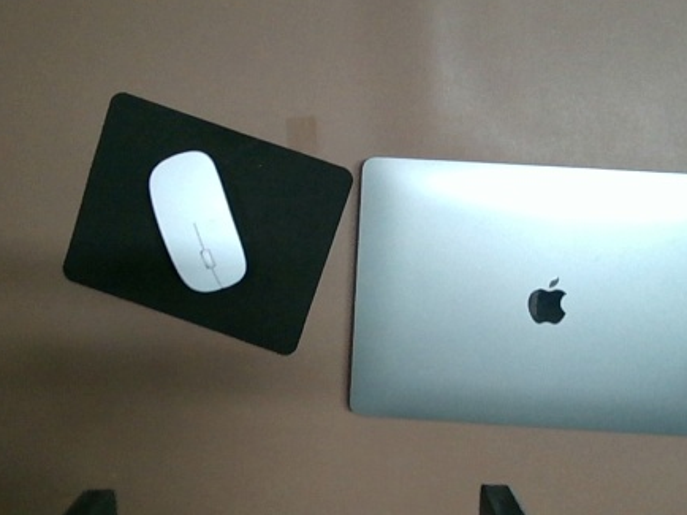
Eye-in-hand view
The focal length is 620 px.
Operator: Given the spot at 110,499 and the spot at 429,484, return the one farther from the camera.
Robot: The spot at 429,484 is the farther one.
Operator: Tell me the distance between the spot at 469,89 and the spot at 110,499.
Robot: Close to 41.8 centimeters.
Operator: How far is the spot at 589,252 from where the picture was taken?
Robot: It's about 48.6 centimeters away.
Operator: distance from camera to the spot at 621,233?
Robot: I'd say 48.3 centimeters.
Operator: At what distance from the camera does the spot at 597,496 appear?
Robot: Close to 51.2 centimeters.
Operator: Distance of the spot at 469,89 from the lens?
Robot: About 48.3 centimeters.
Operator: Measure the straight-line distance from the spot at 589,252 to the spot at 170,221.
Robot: About 33.2 centimeters, straight-line.
